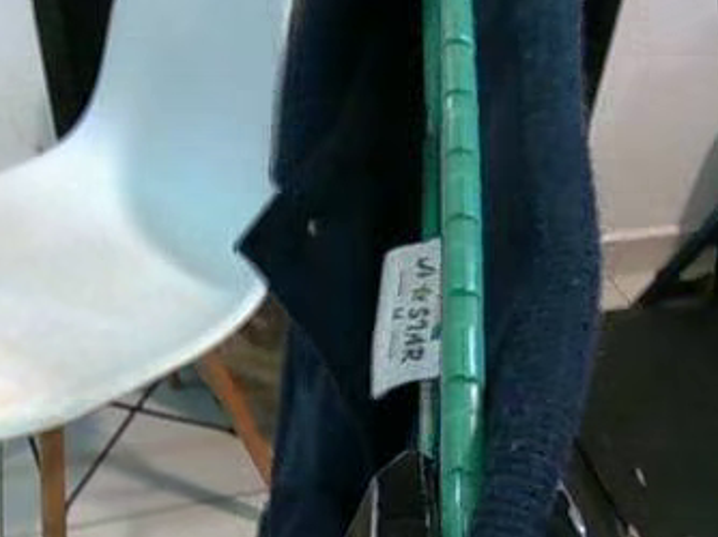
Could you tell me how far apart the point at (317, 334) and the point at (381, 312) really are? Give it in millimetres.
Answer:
35
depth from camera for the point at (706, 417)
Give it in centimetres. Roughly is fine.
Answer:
88
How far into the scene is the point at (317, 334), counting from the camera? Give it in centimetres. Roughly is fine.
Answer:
15
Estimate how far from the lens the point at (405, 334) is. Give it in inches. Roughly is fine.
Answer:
4
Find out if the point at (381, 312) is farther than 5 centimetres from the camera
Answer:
Yep
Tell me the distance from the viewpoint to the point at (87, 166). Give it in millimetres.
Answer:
1093
